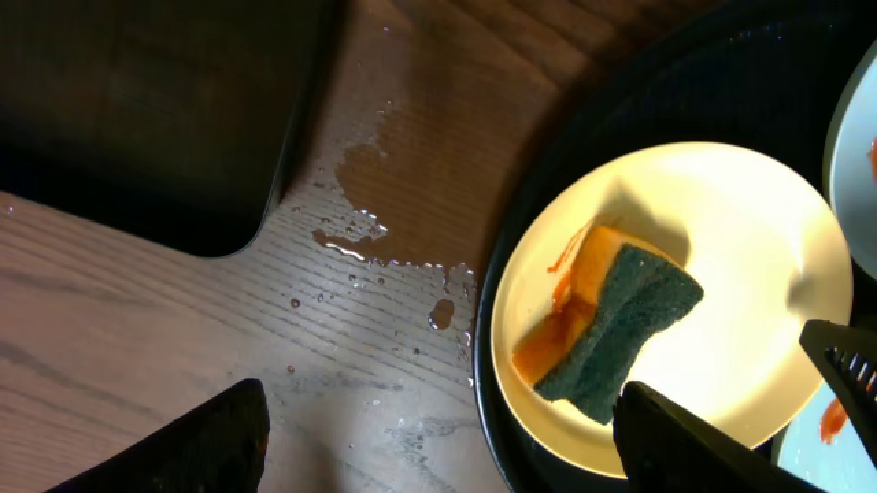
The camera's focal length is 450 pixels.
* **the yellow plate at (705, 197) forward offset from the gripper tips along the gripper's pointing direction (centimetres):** 14
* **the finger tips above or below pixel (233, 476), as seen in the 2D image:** above
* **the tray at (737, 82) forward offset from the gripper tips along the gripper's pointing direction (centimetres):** 15
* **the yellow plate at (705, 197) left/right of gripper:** right
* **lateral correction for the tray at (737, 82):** right
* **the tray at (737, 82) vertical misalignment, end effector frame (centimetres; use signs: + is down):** -5
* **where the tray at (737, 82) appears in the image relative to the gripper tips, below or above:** above
